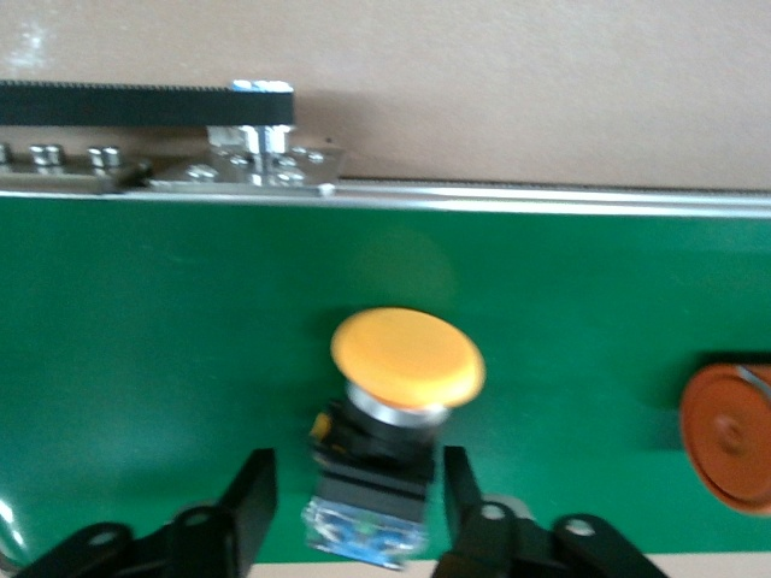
If someone slid the dark-green conveyor belt at 145,338 farther out on the gripper's same side, would it move right or left as seen by the camera?

left

If the picture were reflected across its vertical centre line, is the yellow-capped button at 398,416 then to the left or right of the dark-green conveyor belt at 145,338?

left

